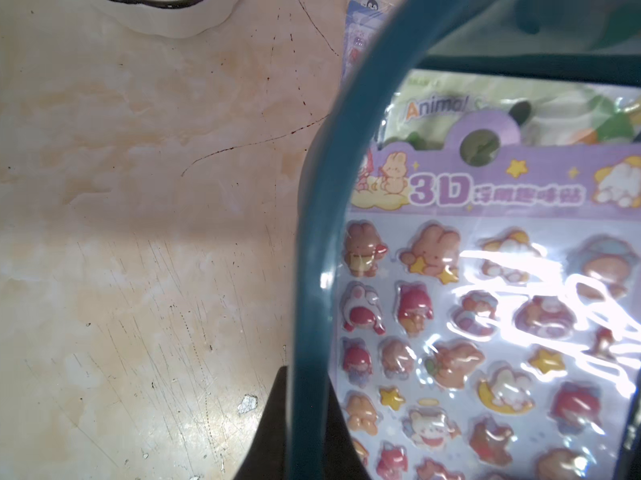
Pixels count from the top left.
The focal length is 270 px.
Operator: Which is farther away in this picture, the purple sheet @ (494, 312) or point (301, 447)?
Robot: The purple sheet @ (494, 312).
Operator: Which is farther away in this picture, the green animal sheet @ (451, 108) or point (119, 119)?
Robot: Point (119, 119).
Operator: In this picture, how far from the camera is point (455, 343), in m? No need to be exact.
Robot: Approx. 0.10 m.
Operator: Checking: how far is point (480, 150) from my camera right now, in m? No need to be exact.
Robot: Approx. 0.08 m.
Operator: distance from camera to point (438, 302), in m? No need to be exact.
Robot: Approx. 0.10 m.
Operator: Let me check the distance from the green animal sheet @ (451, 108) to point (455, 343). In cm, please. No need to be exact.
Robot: Approx. 7 cm.
